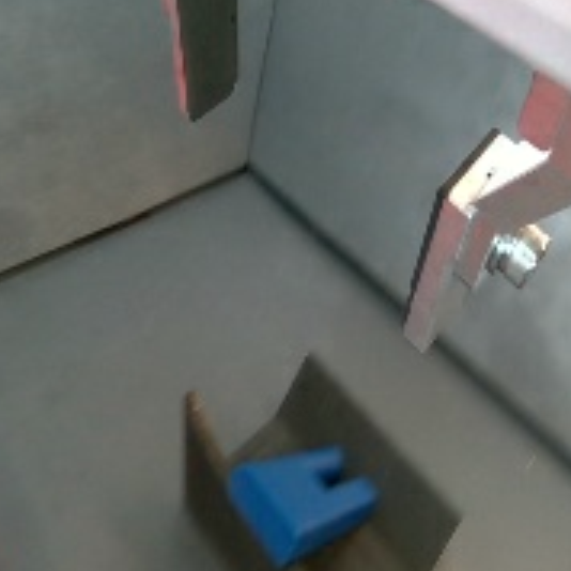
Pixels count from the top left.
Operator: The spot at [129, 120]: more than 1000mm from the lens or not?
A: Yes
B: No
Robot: B
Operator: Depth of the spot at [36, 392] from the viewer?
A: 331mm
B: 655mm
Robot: A
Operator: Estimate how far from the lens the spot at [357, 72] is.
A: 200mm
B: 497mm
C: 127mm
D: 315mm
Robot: B
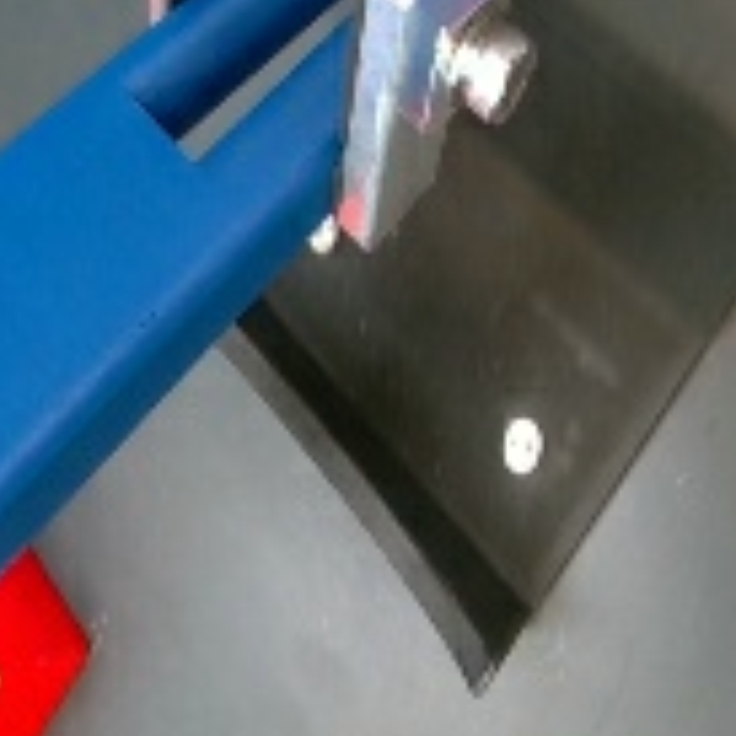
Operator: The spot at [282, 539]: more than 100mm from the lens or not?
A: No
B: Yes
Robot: B
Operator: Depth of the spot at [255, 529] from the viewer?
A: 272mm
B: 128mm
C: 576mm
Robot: A
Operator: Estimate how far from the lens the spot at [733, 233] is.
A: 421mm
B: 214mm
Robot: B
